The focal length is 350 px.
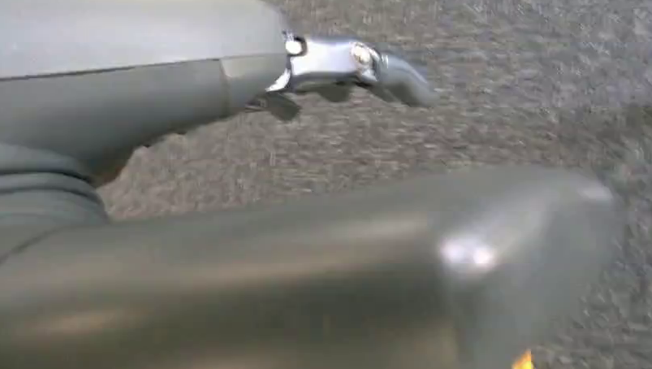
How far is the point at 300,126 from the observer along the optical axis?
0.831 meters

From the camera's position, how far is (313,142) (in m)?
0.819

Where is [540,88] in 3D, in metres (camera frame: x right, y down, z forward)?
(0.412, -0.185, 0.672)

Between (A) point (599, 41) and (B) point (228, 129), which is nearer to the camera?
(A) point (599, 41)

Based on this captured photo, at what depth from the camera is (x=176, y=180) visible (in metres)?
0.949

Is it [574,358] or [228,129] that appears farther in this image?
[228,129]

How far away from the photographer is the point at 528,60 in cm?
67.8

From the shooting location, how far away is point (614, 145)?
63.3 cm

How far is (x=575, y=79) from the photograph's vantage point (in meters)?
0.653

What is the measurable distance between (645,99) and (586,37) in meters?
0.151

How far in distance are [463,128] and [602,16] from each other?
0.308m

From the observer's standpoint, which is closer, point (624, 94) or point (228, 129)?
point (624, 94)

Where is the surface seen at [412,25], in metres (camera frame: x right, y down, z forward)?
(0.185, -0.338, 0.749)

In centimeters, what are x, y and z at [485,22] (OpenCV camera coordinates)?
(31.9, -32.6, 70.3)

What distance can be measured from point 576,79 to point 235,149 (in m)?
0.744

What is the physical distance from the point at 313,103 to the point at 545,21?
1.605 feet

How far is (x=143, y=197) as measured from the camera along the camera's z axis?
3.242 ft

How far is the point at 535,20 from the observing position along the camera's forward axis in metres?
0.674

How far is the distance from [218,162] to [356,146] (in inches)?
14.34

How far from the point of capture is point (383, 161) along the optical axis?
0.766 metres

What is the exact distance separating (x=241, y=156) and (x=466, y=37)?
1.875 feet
